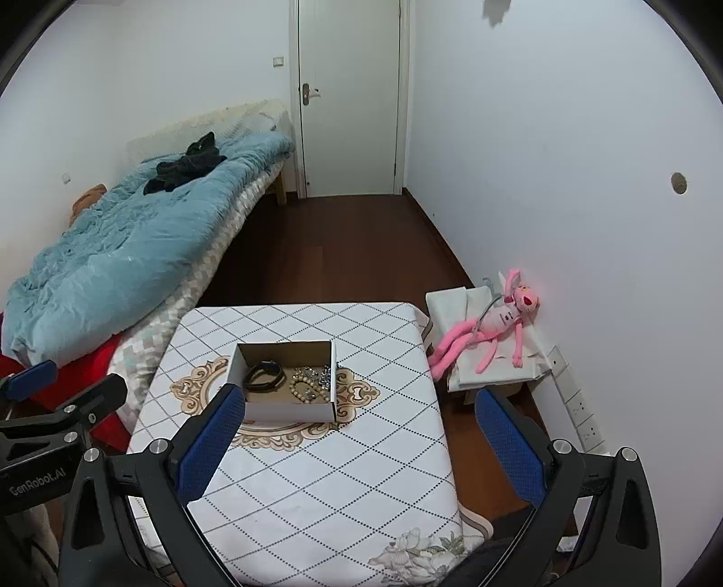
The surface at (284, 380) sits 19 inches from the camera.
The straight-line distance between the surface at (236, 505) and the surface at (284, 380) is 10 inches.
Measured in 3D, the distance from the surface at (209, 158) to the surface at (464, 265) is 62 inches.
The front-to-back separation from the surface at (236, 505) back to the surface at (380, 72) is 51 inches.
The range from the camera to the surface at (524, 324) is 32 inches.
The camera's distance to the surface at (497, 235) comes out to 39 inches.
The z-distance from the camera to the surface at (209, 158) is 52 inches.
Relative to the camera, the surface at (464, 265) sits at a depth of 54 inches.
